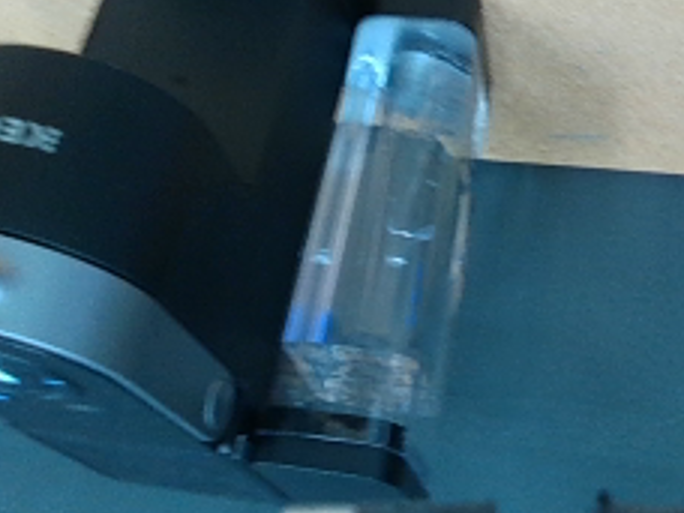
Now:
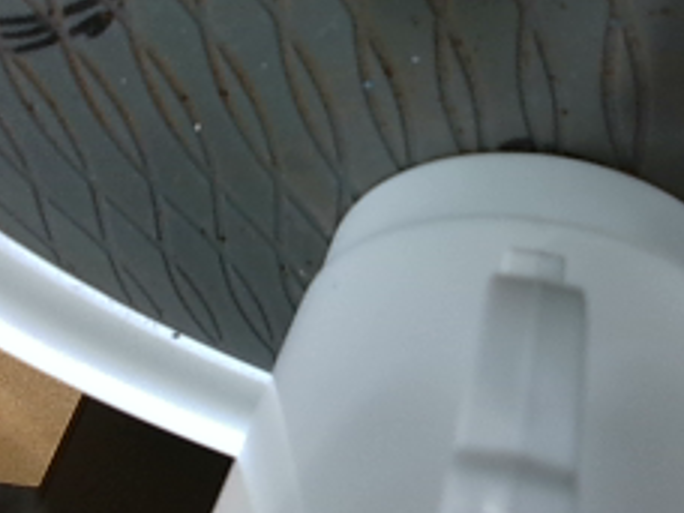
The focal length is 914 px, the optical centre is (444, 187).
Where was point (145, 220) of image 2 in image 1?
out of view
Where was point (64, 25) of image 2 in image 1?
out of view
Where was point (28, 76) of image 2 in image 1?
out of view
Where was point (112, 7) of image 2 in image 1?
out of view
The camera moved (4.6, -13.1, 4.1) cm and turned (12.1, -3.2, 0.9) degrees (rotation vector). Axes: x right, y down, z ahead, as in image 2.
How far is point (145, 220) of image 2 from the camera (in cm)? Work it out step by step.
In image 1: out of view, so can't triangulate
Depth ≈ 14.3 cm
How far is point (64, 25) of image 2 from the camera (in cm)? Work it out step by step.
In image 1: out of view, so can't triangulate
Depth ≈ 11.6 cm
